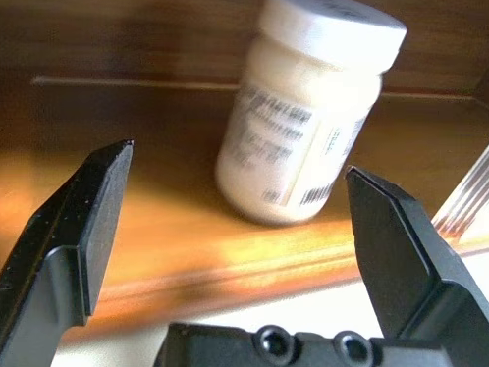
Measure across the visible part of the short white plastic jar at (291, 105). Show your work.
Physical span ≈ 4.9 cm
Edges: (240, 89), (360, 128)
Apparent span = sqrt((360 - 240)^2 + (128 - 89)^2) = 126 px
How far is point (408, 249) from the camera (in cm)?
8.0
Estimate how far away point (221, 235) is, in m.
0.157
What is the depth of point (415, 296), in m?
0.076
